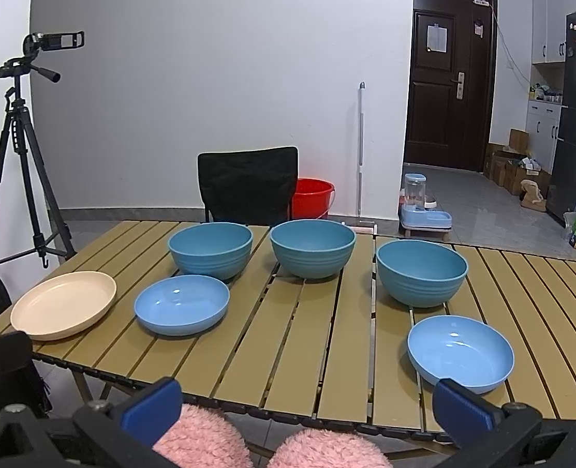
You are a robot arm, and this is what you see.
depth of the surface at (354, 386)
=> It's about 0.41 m away.
what depth is the surface at (7, 351) at
=> It's roughly 0.14 m from the lens.
Please estimate how far the surface at (215, 138) lies from the surface at (354, 386).
=> It's about 1.98 m.
Please tell me the depth of the surface at (67, 97) as seen from the camera.
=> 2.25 m.
Please tell me the depth of the surface at (570, 64) as seen from the camera.
=> The depth is 2.26 m.
Distance of the surface at (471, 235) from the lens?
=> The surface at (471, 235) sits about 2.25 m away.
What's the distance to the surface at (215, 138) from the camera position?
=> 2.18 m from the camera.
